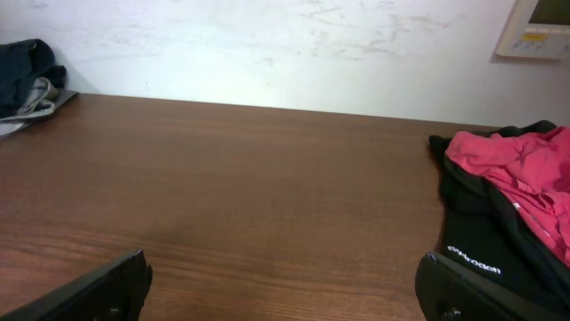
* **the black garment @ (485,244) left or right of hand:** right
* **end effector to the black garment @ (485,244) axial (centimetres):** 18
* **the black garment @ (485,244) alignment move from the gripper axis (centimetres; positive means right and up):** 22, -15
